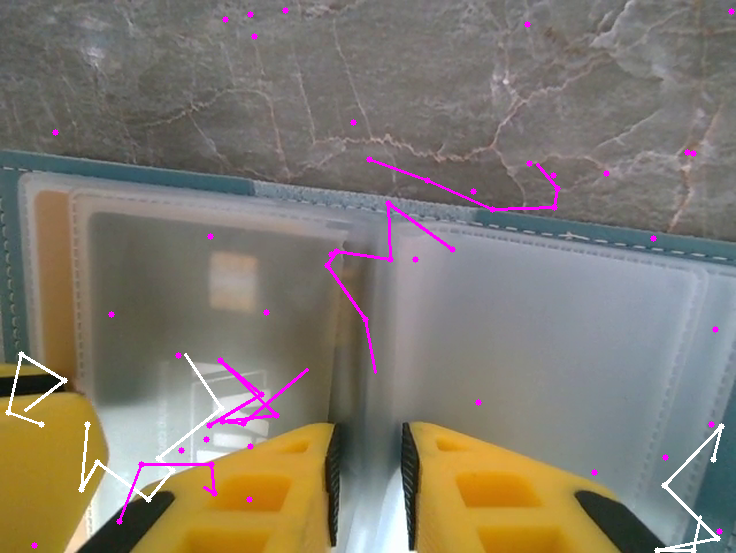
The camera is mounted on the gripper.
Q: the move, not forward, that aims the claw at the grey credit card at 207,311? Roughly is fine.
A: The in-plane displacement between the gripper axis and the grey credit card at 207,311 amounts to 3 cm to the left and 3 cm up.
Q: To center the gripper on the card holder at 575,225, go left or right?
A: The side of the gripper that the card holder at 575,225 is on is the right.
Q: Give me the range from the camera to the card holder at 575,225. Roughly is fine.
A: The card holder at 575,225 sits 8 cm from the camera.
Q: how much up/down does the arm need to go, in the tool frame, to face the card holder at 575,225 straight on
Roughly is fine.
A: Aligning the fingers with the card holder at 575,225, as seen in the wrist camera, takes a vertical move of 5 cm up.
